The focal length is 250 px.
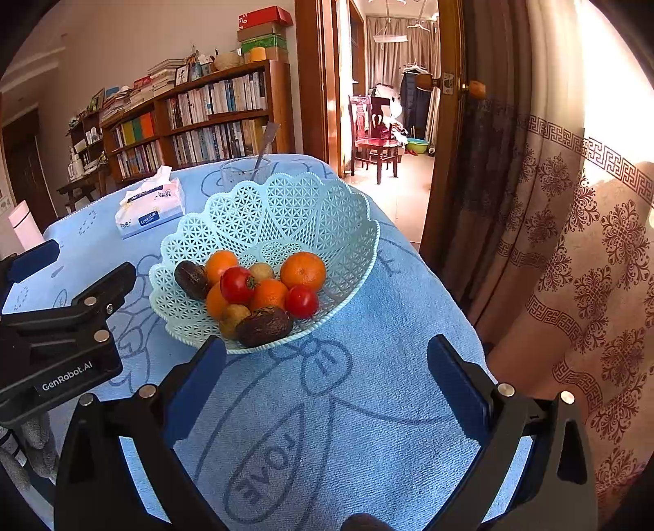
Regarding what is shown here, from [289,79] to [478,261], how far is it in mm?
1274

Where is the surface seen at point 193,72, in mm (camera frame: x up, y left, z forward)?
(1099, 730, 945)

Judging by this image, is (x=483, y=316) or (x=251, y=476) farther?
(x=483, y=316)

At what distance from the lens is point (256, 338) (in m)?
0.150

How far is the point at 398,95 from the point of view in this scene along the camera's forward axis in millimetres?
3624

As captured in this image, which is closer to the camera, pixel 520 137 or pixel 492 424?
pixel 492 424

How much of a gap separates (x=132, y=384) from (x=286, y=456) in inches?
5.83

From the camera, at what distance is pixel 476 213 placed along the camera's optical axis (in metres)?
0.842

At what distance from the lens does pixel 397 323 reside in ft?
0.602

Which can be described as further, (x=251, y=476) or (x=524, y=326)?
(x=524, y=326)

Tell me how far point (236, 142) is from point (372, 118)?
2.021m

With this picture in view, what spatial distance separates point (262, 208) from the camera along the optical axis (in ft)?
0.958

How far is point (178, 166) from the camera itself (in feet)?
4.492

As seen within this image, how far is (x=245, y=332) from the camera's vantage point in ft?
0.504

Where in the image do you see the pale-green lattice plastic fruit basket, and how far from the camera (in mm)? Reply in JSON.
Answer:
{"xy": [285, 208], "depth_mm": 290}

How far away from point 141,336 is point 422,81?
0.756m

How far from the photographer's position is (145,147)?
4.357 ft

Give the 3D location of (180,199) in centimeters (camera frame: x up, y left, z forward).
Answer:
(11.5, 23.8, 36.1)
